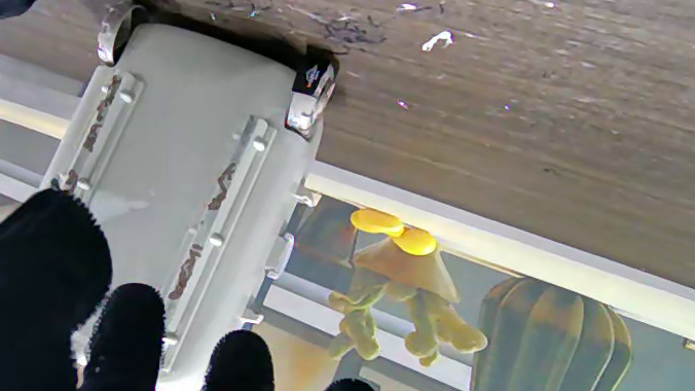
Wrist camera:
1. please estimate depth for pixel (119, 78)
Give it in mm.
Somewhere near 418 mm.
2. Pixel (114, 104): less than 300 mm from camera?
Nope
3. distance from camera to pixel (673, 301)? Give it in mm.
It's about 555 mm away.
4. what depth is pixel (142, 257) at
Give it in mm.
Approximately 380 mm.
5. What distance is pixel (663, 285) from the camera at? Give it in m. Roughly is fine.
The depth is 0.55 m.
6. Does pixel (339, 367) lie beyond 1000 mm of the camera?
Nope
